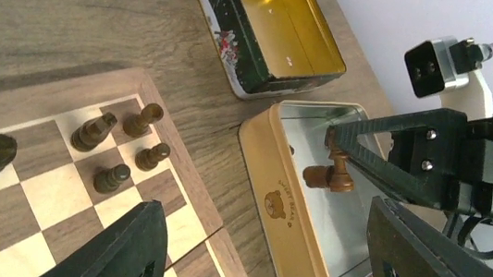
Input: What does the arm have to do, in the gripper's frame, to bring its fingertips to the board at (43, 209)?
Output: 12.7 centimeters to the left, 7.5 centimeters down, 8.4 centimeters forward
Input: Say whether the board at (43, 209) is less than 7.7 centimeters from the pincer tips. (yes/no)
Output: No
